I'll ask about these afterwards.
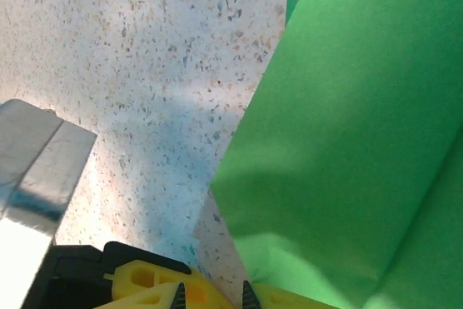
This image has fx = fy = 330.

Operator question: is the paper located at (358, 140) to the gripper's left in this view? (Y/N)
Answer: N.
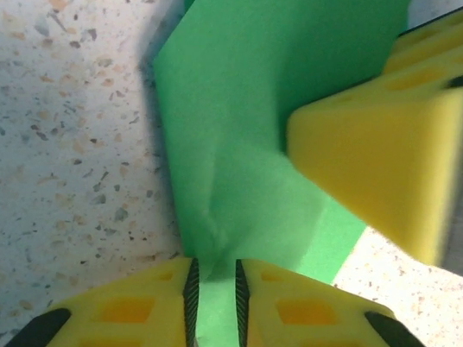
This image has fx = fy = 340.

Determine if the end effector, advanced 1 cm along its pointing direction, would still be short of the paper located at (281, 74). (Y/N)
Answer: Y.
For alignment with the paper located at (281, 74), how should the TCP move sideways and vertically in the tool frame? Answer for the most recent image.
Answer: Right by 1.7 cm and up by 5.0 cm.
